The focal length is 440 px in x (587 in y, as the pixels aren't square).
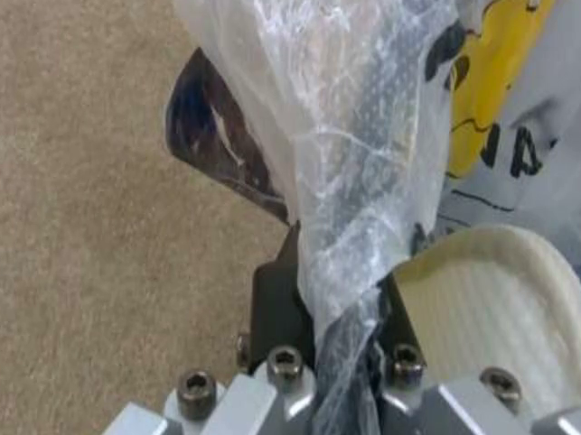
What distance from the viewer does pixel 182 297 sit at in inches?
14.06

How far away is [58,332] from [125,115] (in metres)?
0.15

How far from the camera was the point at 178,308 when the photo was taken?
1.160 feet

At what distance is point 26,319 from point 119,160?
0.401 feet

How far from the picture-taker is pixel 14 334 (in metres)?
0.32

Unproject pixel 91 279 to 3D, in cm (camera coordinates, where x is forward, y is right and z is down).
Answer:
(34.4, -15.9, 3.7)

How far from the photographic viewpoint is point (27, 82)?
38.0 centimetres

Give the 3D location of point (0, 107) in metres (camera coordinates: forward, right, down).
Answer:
(0.368, -0.246, -0.070)

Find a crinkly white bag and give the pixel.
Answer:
(348, 112)

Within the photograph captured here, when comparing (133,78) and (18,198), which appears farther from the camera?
(133,78)

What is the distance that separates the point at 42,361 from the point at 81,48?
21.4cm

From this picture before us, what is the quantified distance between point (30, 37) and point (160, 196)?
6.42 inches

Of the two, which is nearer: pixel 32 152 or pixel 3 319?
pixel 3 319

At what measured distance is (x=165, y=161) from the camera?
1.274ft

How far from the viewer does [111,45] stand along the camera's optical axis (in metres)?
0.41

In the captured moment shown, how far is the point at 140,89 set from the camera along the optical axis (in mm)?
404

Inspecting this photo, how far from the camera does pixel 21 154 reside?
36.0 centimetres
